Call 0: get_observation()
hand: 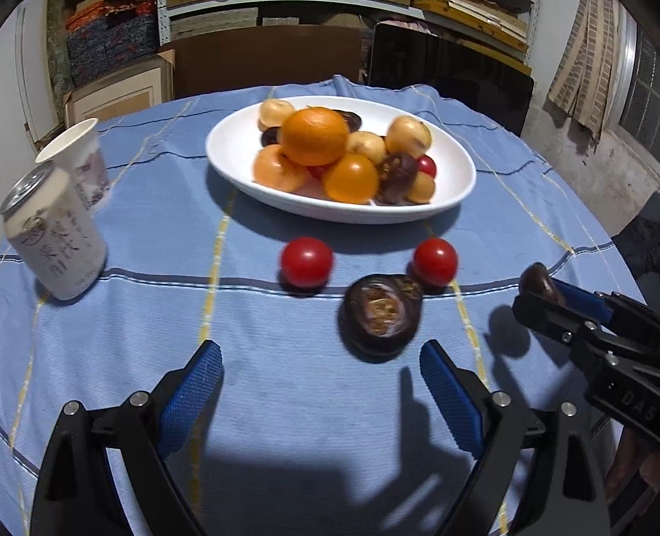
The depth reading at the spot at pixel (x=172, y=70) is 76.2 cm.
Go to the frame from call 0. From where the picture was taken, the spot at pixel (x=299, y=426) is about 10.9 cm away.
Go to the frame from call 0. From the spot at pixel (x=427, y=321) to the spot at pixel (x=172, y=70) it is 128.3 cm.
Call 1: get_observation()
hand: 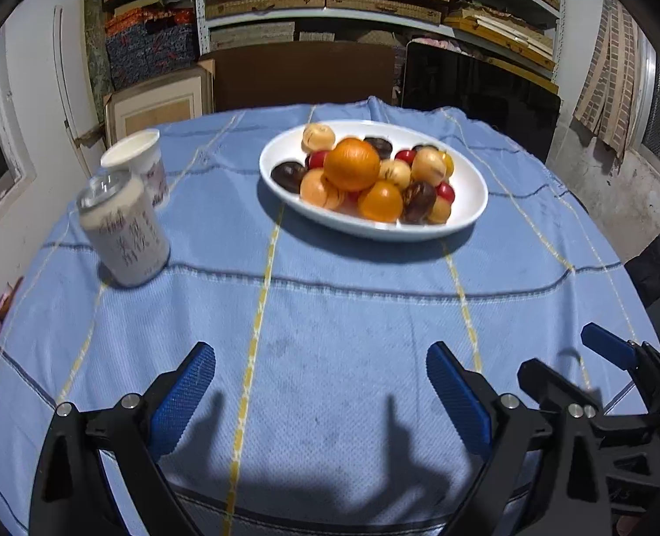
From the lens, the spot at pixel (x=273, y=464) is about 11.9 cm away.
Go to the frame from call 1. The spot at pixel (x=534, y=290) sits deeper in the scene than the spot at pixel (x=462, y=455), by 8.7 cm.
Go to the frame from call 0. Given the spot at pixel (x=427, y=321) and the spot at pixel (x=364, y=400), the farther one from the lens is the spot at pixel (x=427, y=321).
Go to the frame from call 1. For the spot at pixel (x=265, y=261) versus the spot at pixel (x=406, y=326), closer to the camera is the spot at pixel (x=406, y=326).
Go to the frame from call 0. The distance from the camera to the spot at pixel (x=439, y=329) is 14.8 cm.
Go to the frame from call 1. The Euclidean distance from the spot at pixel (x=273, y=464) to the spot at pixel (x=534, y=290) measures 26.6 cm.
